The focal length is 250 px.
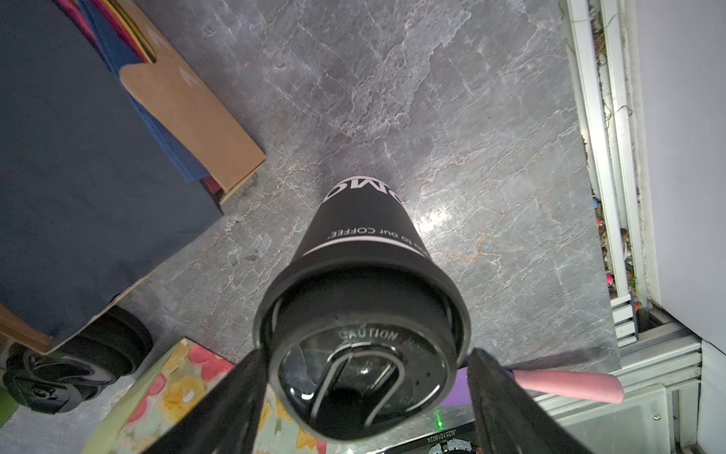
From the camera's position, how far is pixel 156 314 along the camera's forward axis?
24.8 cm

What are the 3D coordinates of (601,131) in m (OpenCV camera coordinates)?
(0.180, -0.062, 0.196)

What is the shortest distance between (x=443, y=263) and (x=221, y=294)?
20.7 centimetres

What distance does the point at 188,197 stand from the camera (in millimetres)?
126

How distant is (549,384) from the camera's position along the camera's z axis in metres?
0.281

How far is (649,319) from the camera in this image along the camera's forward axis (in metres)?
0.335

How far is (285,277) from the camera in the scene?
8.6cm

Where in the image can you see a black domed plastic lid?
[352, 299]

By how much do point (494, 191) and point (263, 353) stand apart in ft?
0.598

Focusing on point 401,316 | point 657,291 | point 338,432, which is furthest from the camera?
point 657,291

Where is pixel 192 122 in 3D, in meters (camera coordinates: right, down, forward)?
(-0.088, -0.045, 0.127)

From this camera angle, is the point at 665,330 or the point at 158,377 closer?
the point at 158,377

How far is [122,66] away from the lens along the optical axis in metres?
0.108

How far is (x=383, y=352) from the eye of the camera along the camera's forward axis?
0.086 meters

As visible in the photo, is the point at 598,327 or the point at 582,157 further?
the point at 598,327

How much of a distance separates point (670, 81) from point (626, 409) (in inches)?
15.68

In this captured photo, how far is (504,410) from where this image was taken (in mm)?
67

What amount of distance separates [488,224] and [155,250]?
0.230m
